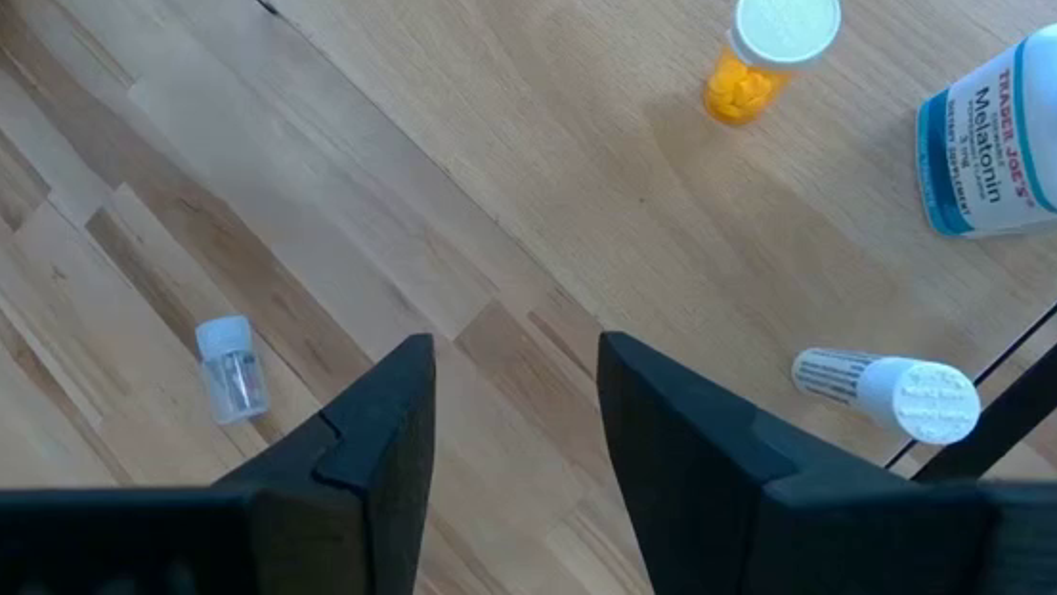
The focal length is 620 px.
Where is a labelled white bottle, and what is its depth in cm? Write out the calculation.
Pixel: (916, 395)
Opposite edges: (875, 422), (897, 356)
Apparent size = sqrt((897 - 875)**2 + (422 - 356)**2) = 70 px
Physical size ~ 1.7 cm
Depth = focal length * physical size / apparent size = 620 * 1.7 / 70 = 15.1 cm
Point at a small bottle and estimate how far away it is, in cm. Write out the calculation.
Pixel: (788, 8)
Opposite edges: (734, 12), (793, 72)
Apparent size = sqrt((793 - 734)**2 + (72 - 12)**2) = 84 px
Physical size ~ 2.3 cm
Depth = focal length * physical size / apparent size = 620 * 2.3 / 84 = 17.0 cm
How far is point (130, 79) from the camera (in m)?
0.443
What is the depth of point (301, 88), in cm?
41.9
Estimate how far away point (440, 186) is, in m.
0.394
